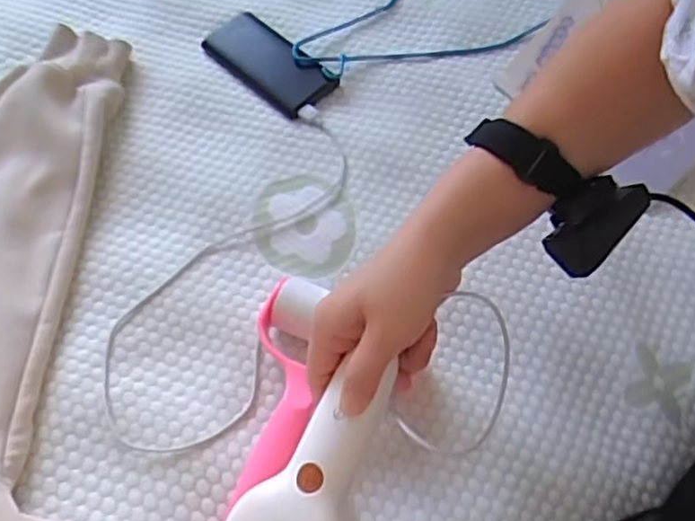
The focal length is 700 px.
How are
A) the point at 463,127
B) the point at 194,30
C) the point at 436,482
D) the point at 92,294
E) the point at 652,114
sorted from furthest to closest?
the point at 194,30, the point at 463,127, the point at 92,294, the point at 436,482, the point at 652,114

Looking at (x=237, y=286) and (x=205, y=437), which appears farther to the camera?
(x=237, y=286)

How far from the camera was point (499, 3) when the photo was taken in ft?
2.439

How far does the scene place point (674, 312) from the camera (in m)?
0.576

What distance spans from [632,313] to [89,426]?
43.3 cm

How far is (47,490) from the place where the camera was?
51.7 cm

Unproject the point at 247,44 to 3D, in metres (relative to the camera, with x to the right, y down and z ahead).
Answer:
(-0.106, -0.229, 0.734)

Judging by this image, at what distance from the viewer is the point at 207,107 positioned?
69.8 centimetres

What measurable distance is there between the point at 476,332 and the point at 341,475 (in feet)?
0.628

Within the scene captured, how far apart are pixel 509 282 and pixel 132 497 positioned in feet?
1.083

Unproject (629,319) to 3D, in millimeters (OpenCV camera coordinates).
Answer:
(233, 48, 568)

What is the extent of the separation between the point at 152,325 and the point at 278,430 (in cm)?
15.1

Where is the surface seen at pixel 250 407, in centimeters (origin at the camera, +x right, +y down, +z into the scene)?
(-7.2, 11.0, 54.0)

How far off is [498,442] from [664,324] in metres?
0.179

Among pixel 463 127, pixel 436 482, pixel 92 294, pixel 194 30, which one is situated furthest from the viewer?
pixel 194 30

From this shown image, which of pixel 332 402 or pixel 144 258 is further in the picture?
pixel 144 258

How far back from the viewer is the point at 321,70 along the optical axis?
704 mm

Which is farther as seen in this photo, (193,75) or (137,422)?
(193,75)

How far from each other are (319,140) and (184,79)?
16.3 cm

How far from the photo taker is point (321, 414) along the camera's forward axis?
43.2 cm

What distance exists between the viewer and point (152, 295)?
0.593m

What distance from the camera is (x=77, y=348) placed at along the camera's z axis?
0.571m

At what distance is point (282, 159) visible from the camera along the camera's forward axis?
664mm
